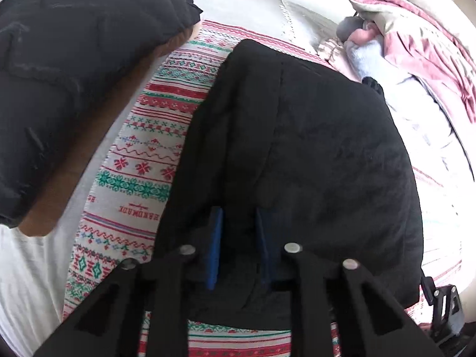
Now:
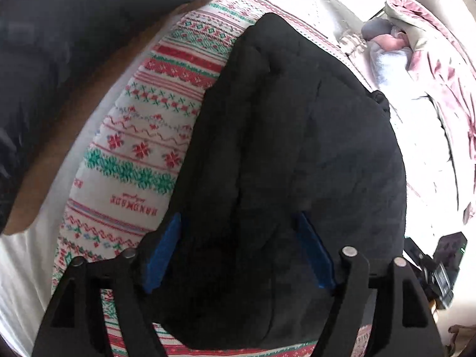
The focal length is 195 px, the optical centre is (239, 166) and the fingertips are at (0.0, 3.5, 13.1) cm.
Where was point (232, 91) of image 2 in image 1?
[213, 111]
